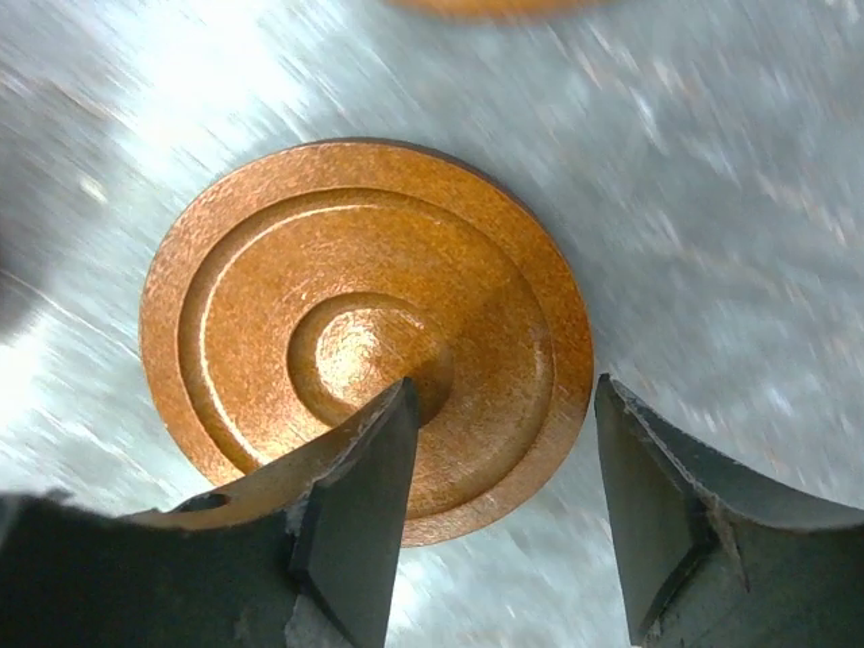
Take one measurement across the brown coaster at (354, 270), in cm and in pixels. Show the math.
True size ≈ 11.1 cm
Opposite edges: (151, 266), (587, 402)
Apparent size = √((587 - 151)² + (402 - 266)²) = 457 px
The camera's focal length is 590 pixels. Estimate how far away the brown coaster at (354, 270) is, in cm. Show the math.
Depth = focal length × true size / apparent size = 590 × 11.1 / 457 = 14.3 cm
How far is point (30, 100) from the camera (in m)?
0.126
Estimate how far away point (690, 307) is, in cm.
15.2
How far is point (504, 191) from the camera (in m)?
0.135
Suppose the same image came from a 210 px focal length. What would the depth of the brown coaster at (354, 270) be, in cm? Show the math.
Depth = focal length × true size / apparent size = 210 × 11.1 / 457 = 5.1 cm
